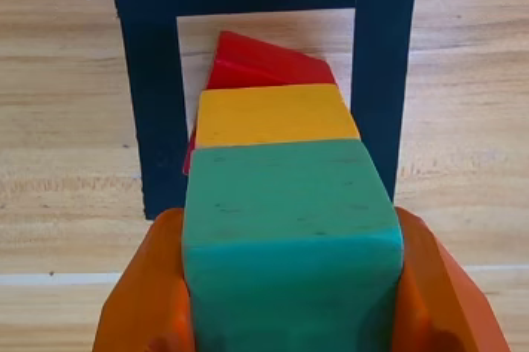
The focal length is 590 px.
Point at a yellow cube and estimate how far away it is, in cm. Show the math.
Location: (300, 112)
Edges: (198, 119), (348, 110)
Size in pixels = √((348 − 198)² + (119 − 110)²) = 150 px
Actual size ≈ 3.9 cm
Distance = focal length × actual size / size in pixels = 590 × 3.9 / 150 = 15.3 cm
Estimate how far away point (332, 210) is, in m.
0.11
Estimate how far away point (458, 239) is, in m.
0.25
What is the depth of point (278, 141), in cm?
13.3
